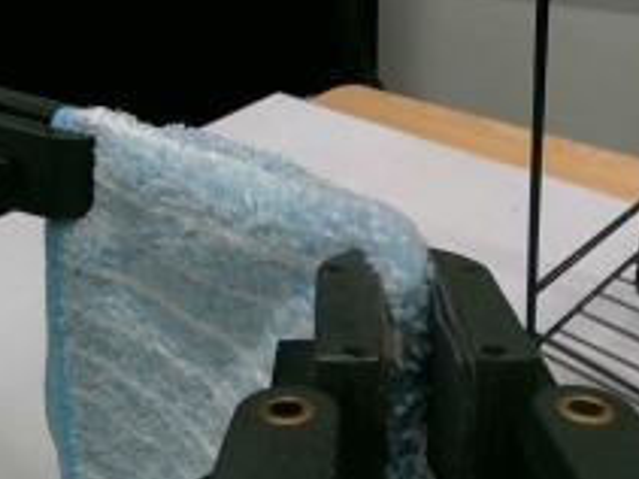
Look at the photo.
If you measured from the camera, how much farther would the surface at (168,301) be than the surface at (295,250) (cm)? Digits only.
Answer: 3.6
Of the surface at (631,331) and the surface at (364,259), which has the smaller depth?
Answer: surface at (364,259)
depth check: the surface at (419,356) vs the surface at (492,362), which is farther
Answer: surface at (419,356)
